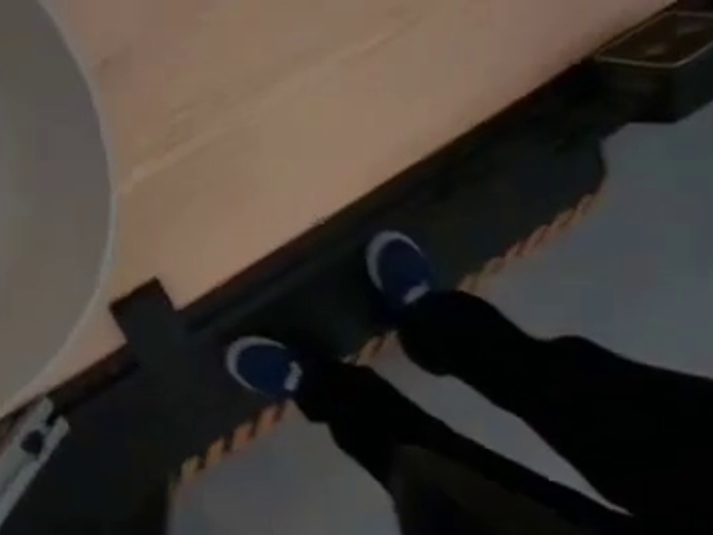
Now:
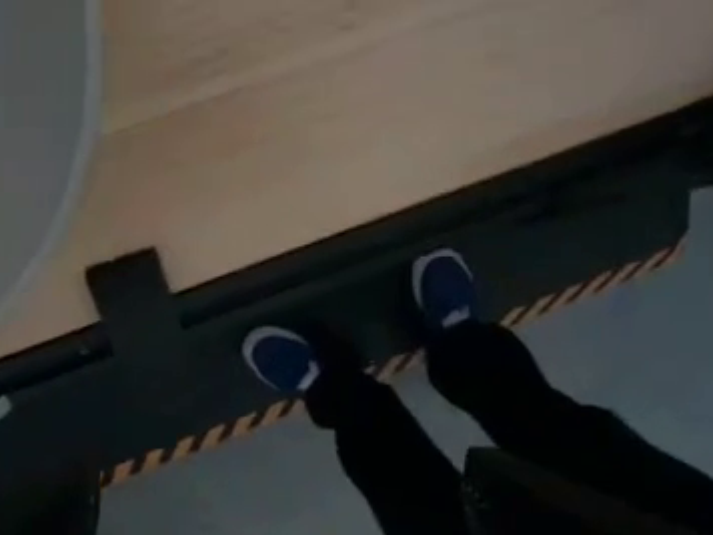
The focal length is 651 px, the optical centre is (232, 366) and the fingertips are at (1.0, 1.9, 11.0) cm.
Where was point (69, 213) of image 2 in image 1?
[107, 274]
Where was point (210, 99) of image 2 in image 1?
[177, 161]
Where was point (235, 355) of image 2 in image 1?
[222, 368]
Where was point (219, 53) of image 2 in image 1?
[174, 129]
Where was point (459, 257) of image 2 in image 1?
[406, 237]
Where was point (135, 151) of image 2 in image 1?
[133, 209]
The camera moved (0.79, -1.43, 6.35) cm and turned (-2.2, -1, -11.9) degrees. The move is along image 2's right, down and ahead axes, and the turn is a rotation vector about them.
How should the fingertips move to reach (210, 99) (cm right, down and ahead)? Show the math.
Match in image 1: (177, 161)
Lens distortion: small
With the camera's turn undone = (177, 161) rotated by (2.2, 1, 11.9) degrees = (234, 128)
Disparity in y = 128 − 99 = 29 px
Pixels from centre = 128 − 366 = -238 px
Depth = (focal length × move down − pixels from centre × move ahead) / disparity = (651 × (-1.43) − (-238) × 6.35) / 29 = (-930.93 − (-1511.3)) / 29 = 580.37 / 29 = 20.0 cm
Right of the camera = (x − centre x) × depth / focal length = (210 − 232) × 20.0 / 651 = -0.7 cm
Down from the camera = (y − centre y) × depth / focal length = (99 − 366) × 20.0 / 651 = -8.2 cm
From the fingertips = (right, down, depth) − fingertips = (-0.7, -8.2, 20.0) − (1.0, 1.9, 11.0) = (-1.7, -10.1, 9.0) cm
Between the fingers? no
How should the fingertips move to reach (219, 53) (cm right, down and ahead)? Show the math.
Match in image 1: (174, 129)
Lens distortion: small
With the camera's turn undone = (174, 129) rotated by (2.2, 1, 11.9) degrees = (238, 95)
Disparity in y = 95 − 53 = 42 px
Pixels from centre = 95 − 366 = -271 px
Depth = (focal length × move down − pixels from centre × move ahead) / disparity = (651 × (-1.43) − (-271) × 6.35) / 42 = (-930.93 − (-1720.85)) / 42 = 789.92 / 42 = 18.8 cm
Right of the camera = (x − centre x) × depth / focal length = (219 − 232) × 18.8 / 651 = -0.4 cm
Down from the camera = (y − centre y) × depth / focal length = (53 − 366) × 18.8 / 651 = -9.0 cm
From the fingertips = (right, down, depth) − fingertips = (-0.4, -9.0, 18.8) − (1.0, 1.9, 11.0) = (-1.4, -10.9, 7.8) cm
Between the fingers? no
